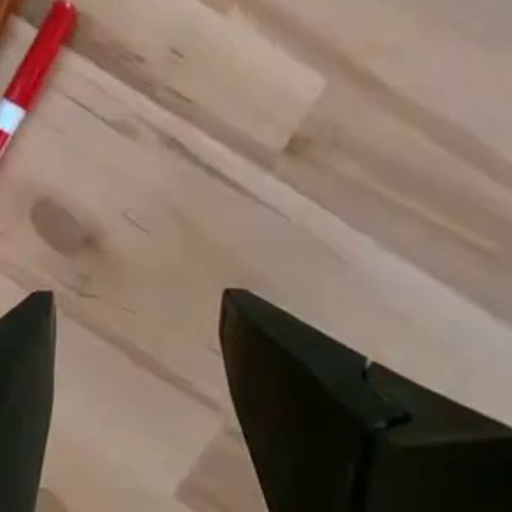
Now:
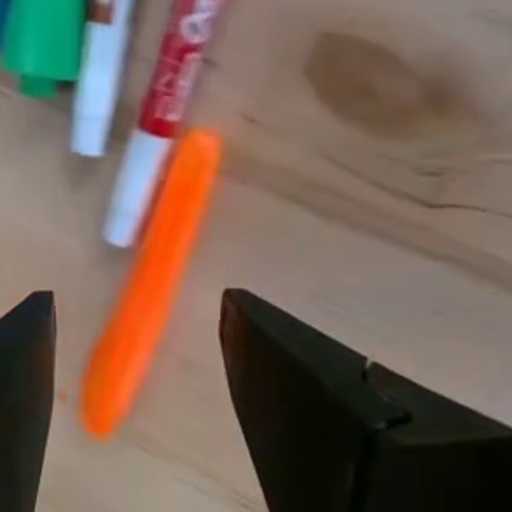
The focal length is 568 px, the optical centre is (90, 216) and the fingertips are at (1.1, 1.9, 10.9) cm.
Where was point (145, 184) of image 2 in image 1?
out of view
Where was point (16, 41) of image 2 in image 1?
out of view
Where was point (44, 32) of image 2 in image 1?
out of view
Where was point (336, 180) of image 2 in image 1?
[38, 273]
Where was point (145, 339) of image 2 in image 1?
out of view
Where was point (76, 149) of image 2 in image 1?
out of view
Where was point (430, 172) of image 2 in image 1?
[83, 276]
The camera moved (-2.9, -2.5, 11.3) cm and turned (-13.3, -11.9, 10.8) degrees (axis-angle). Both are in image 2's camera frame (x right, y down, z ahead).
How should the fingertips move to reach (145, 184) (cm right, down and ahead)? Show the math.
In image 1: out of view, so can't triangulate
Depth: about 13.8 cm
Right of the camera = (x - centre x) * depth / focal length = (145 - 90) * 13.8 / 568 = 1.3 cm
Down from the camera = (y - centre y) * depth / focal length = (184 - 216) * 13.8 / 568 = -0.8 cm
From the fingertips = (right, down, depth) - fingertips = (1.3, -0.8, 13.8) - (1.1, 1.9, 10.9) = (0.2, -2.7, 2.9) cm
Between the fingers? no
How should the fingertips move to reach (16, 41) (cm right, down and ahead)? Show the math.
In image 1: out of view, so can't triangulate
Depth: about 12.9 cm
Right of the camera = (x - centre x) * depth / focal length = (16 - 90) * 12.9 / 568 = -1.7 cm
Down from the camera = (y - centre y) * depth / focal length = (41 - 216) * 12.9 / 568 = -4.0 cm
From the fingertips = (right, down, depth) - fingertips = (-1.7, -4.0, 12.9) - (1.1, 1.9, 10.9) = (-2.8, -5.9, 2.0) cm
Between the fingers? no
